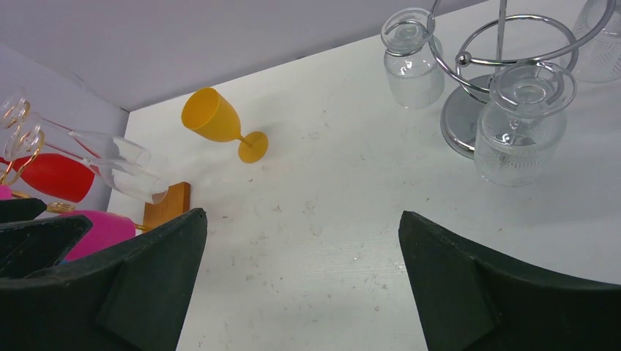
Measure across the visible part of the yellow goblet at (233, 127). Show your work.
Physical size ≈ 18.4 cm
Endpoints: (187, 100), (267, 148)
Apparent size = √((267 − 187)² + (148 − 100)²) = 93 px
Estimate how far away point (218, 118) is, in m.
0.54
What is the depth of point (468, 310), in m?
0.09
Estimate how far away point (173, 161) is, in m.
0.79
